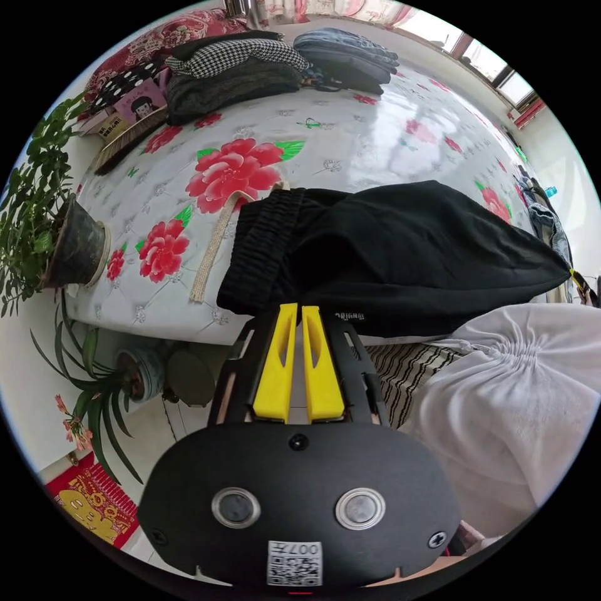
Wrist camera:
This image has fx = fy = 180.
The spot at (305, 147) sits 0.277 meters from the camera.
The estimated depth of the spot at (328, 372) from the camera is 0.075 meters.
The spot at (191, 292) appears at a camera distance of 0.257 meters.
Measured from the camera, the spot at (250, 179) is 0.273 meters away.
